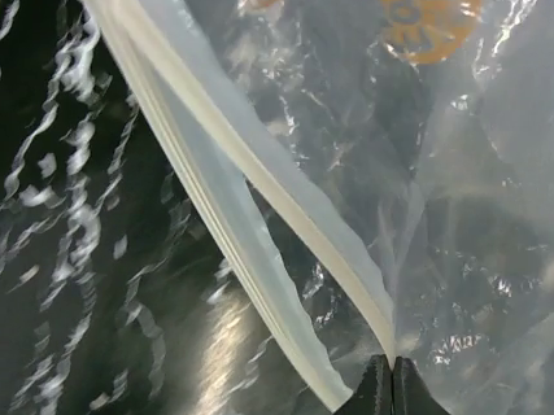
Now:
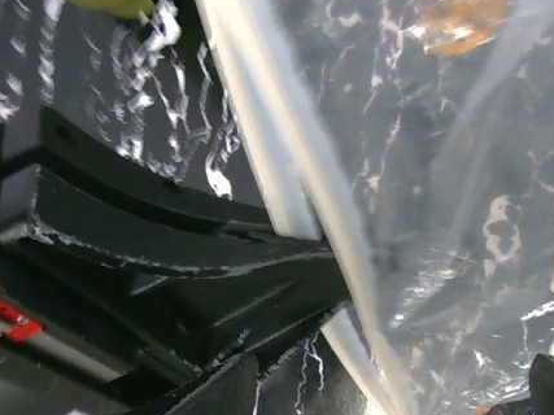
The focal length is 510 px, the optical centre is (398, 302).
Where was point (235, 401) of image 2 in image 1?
on the gripper
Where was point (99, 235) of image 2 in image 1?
moved
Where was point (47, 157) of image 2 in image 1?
moved
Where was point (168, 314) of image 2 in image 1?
moved
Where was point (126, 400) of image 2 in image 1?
moved
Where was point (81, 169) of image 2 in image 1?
moved
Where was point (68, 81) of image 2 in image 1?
out of view
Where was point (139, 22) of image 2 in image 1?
out of view
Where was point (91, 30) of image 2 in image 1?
out of view
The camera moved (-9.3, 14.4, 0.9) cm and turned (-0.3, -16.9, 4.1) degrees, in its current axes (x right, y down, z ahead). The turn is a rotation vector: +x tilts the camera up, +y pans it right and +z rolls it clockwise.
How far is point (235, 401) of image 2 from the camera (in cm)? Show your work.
Match in image 1: it moves with the camera, so can't triangulate
Depth by eye: about 13.1 cm
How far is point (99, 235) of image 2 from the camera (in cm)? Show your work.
Match in image 1: it moved, so can't triangulate
Depth by eye: about 12.6 cm
